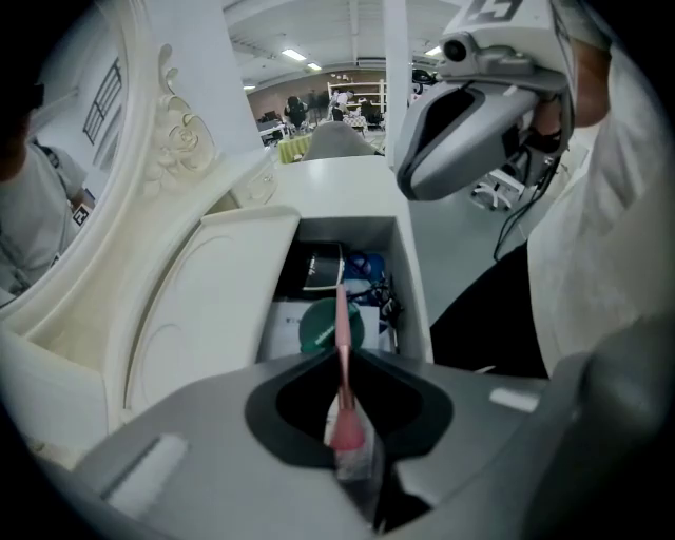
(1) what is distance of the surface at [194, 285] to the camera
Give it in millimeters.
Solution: 118 millimetres
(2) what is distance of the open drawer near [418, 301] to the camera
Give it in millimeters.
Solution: 106 millimetres
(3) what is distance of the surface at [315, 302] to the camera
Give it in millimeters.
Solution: 143 millimetres
